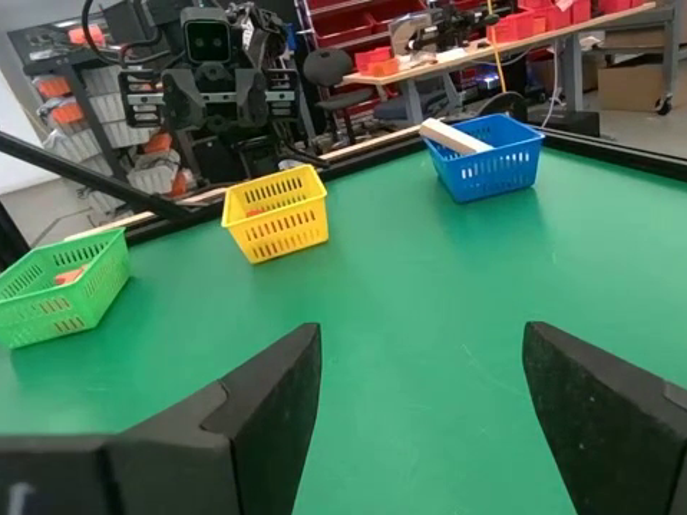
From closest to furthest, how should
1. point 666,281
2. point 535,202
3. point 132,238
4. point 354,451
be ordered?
1. point 354,451
2. point 666,281
3. point 535,202
4. point 132,238

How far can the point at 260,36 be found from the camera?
1.758 feet

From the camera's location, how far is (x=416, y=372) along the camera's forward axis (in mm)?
311

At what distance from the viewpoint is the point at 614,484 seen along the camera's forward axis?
6.8 centimetres

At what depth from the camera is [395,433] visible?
0.886 feet

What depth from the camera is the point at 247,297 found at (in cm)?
46.2

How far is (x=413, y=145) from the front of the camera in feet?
2.36

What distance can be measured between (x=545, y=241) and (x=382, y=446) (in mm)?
251

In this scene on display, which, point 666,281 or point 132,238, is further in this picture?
point 132,238

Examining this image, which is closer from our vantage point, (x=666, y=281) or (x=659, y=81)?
(x=666, y=281)

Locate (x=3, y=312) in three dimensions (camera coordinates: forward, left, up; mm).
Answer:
(436, 306, -49)

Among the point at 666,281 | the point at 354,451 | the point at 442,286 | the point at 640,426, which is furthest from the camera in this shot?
the point at 442,286

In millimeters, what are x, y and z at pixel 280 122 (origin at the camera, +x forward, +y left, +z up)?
(553, 73, 159)

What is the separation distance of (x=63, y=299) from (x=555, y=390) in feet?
1.51

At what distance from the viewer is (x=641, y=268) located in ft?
1.11

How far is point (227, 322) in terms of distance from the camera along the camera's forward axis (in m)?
0.43

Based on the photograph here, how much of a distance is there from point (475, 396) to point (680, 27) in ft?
10.77

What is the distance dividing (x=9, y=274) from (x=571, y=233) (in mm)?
568

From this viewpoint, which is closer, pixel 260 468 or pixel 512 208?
pixel 260 468

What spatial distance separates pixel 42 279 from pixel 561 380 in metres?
0.60

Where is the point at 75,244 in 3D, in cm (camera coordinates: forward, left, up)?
(56.0, 31.2, 1.5)

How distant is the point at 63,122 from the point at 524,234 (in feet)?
8.22

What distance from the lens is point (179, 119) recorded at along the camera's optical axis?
1.601ft
